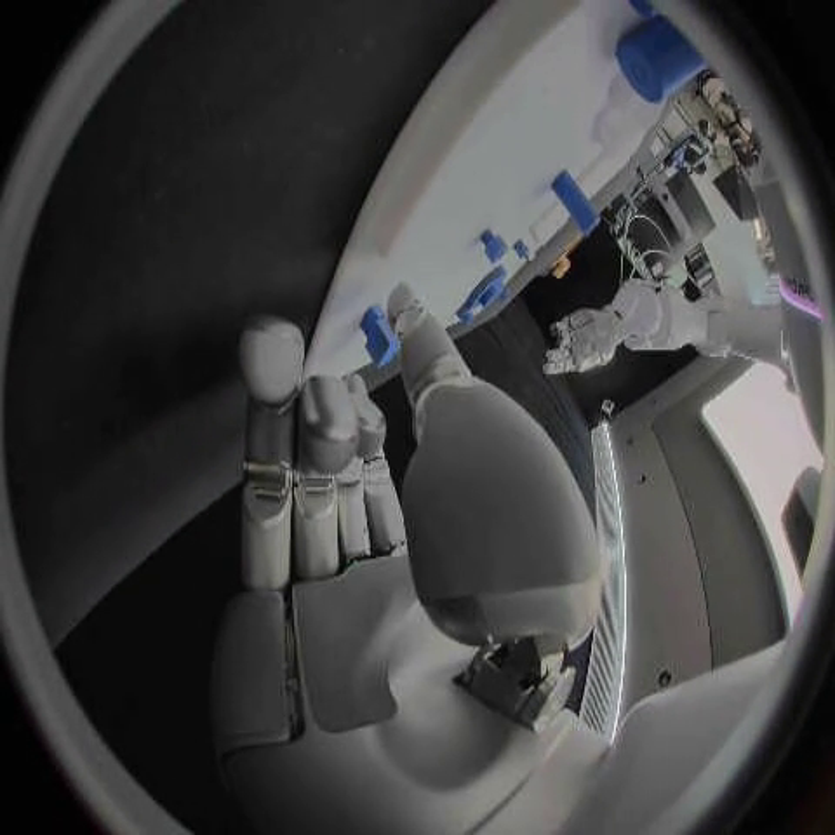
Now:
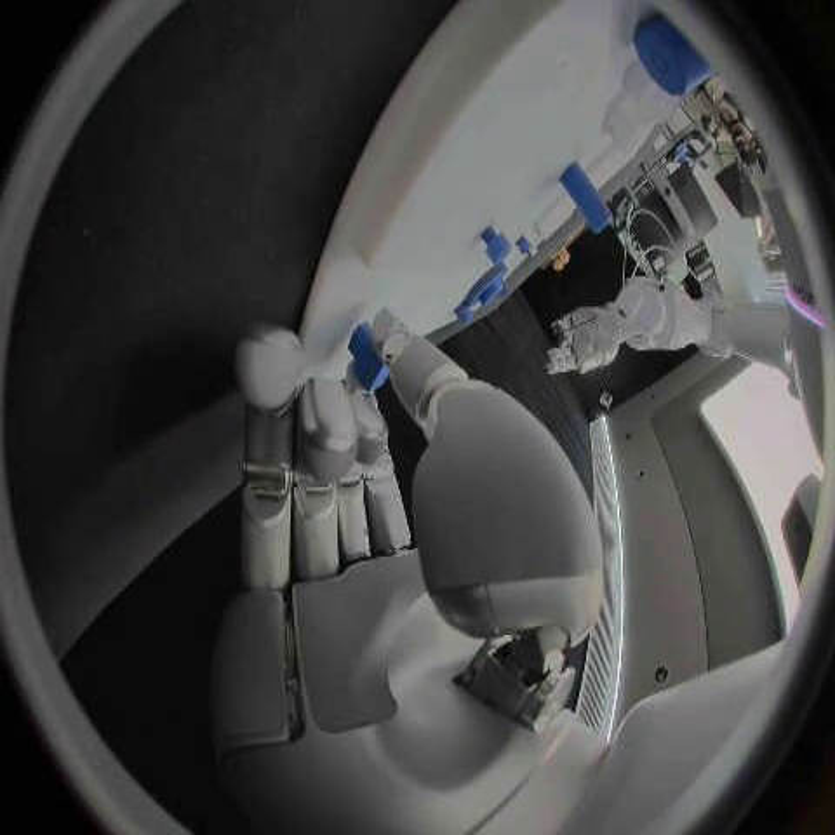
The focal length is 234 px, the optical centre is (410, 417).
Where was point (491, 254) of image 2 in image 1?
[490, 255]
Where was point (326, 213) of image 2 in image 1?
[350, 212]
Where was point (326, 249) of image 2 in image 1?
[348, 244]
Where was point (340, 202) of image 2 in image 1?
[362, 204]
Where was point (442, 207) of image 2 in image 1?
[448, 211]
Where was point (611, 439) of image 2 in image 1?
[613, 445]
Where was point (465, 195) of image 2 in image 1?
[467, 201]
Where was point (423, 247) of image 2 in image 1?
[431, 246]
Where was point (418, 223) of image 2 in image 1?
[427, 224]
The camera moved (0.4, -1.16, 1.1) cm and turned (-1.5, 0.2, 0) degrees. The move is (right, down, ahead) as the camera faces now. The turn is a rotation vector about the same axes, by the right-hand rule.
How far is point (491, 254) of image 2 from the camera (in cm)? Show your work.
Same point in image 1: (490, 255)
Lens distortion: too large to triangulate
Estimated depth ≈ 10.9 cm
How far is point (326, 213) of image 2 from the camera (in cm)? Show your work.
Same point in image 1: (350, 212)
Lens distortion: too large to triangulate
Estimated depth ≈ 6.3 cm
